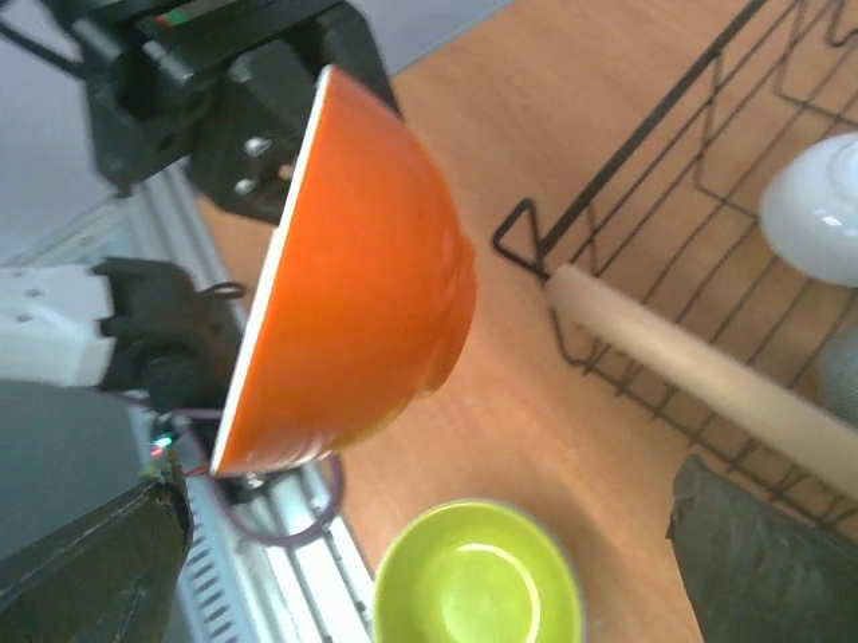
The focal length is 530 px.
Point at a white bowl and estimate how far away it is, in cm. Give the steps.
Location: (809, 206)
Opposite edges: (808, 149), (808, 273)
Size in pixels = 273 − 149 = 124 px
Physical size ≈ 8.8 cm
Depth = focal length × physical size ÷ size in pixels = 530 × 8.8 ÷ 124 = 37.6 cm
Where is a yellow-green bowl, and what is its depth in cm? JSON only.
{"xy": [472, 572], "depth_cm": 33.4}
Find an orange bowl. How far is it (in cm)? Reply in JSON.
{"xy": [362, 311], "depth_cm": 11.1}
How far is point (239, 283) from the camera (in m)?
0.513
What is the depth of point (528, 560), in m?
0.317
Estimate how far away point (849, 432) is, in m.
0.170
